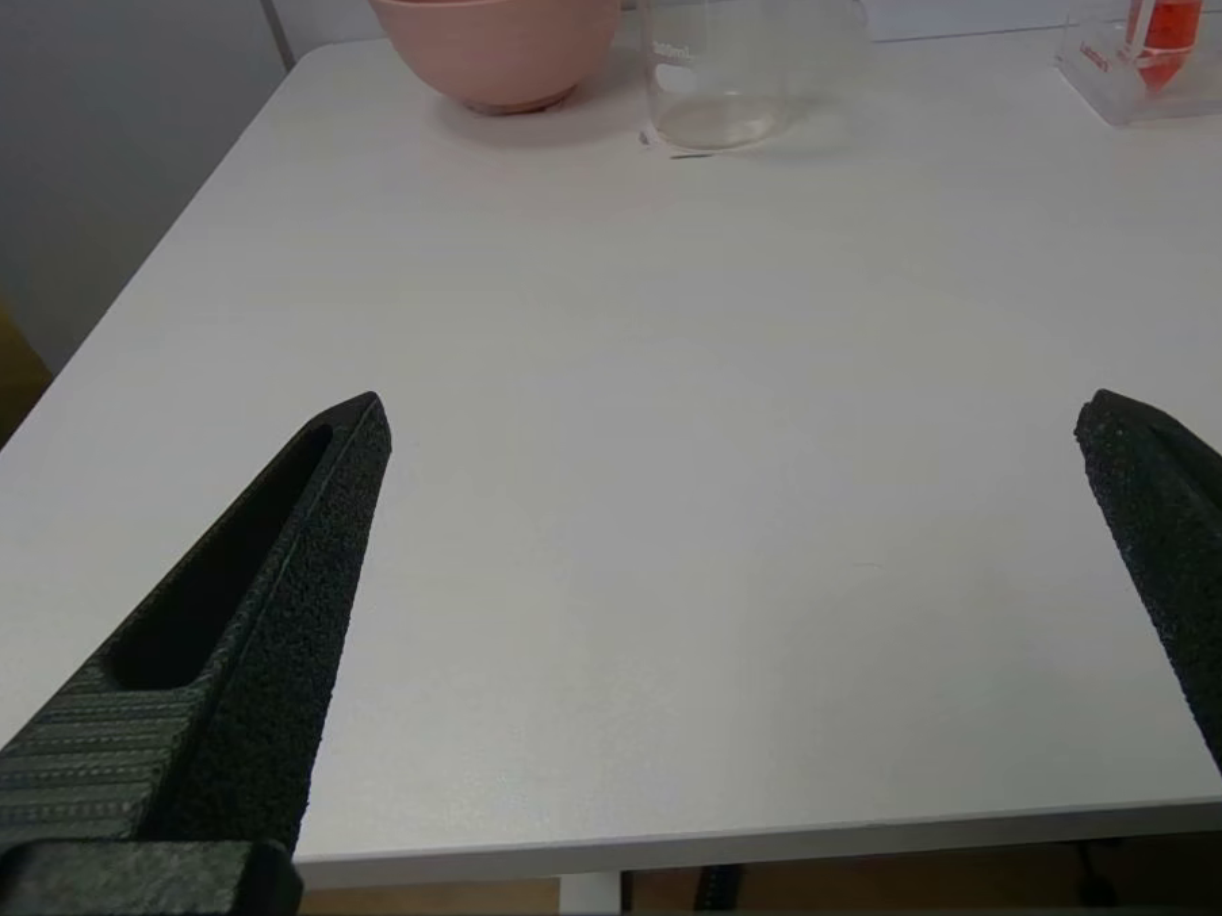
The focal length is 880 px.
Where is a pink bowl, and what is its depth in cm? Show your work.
Position in the image: (495, 27)
Opposite edges: (390, 39), (611, 39)
Span in the image = 611 - 390 = 221 px
Real span ≈ 12.1 cm
Distance = focal length · real span / span in the image = 880 · 12.1 / 221 = 48.2 cm
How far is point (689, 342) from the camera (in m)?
0.35
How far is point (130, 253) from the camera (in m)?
0.83
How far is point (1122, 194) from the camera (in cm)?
38.9
